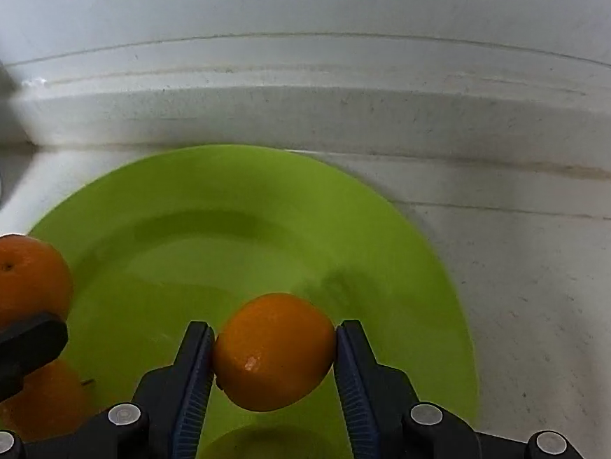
<question>In a horizontally flipped copy of this photo, which side would the smaller orange at [51, 406] be on compared with the small orange at [273, 349], left or right?</question>
<answer>right</answer>
<question>Sweeping across the picture rightward, which of the smaller orange at [51, 406] or the small orange at [273, 349] gets touched last?</question>
<answer>the small orange</answer>
